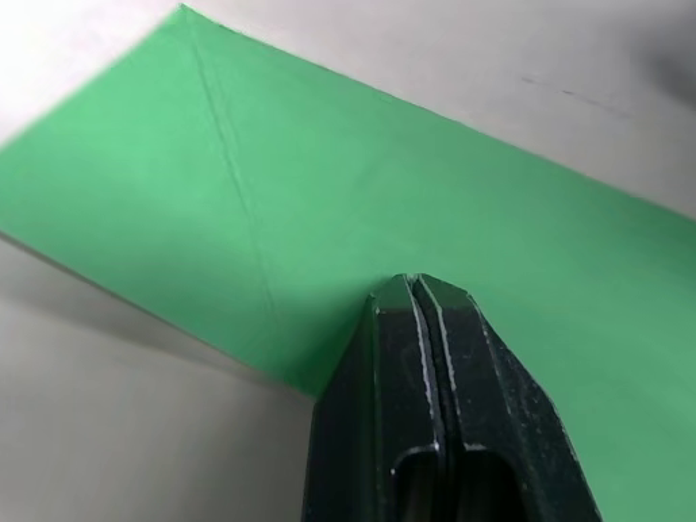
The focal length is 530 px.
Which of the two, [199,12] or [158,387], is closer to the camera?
[158,387]

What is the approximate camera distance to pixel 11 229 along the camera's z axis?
100 mm

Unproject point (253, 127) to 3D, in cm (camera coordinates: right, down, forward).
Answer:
(-2.1, -2.9, 11.8)

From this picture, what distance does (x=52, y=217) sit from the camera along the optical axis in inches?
3.99

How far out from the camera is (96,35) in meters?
0.13

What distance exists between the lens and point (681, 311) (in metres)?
0.10

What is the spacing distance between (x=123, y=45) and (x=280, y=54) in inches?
1.44

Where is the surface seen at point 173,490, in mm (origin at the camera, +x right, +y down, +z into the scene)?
(-26, 35, 82)

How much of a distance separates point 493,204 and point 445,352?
0.06 m

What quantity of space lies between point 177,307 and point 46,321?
0.02 metres

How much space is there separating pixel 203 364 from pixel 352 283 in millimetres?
30

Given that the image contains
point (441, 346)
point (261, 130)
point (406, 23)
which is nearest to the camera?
point (441, 346)

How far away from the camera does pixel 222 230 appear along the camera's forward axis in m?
0.10

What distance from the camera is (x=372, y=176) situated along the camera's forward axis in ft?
0.38

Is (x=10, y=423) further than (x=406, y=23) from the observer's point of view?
No

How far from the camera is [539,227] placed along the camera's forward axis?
0.372ft

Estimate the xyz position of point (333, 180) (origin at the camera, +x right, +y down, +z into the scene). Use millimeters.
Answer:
(-3, -17, 113)

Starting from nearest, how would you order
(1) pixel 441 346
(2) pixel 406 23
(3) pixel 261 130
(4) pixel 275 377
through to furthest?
1. (1) pixel 441 346
2. (4) pixel 275 377
3. (3) pixel 261 130
4. (2) pixel 406 23

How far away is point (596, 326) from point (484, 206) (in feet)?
0.11

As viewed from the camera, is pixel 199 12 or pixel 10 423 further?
pixel 199 12

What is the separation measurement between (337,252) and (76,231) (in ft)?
0.16

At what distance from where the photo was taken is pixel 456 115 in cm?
12.9

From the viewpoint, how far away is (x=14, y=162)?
0.11m
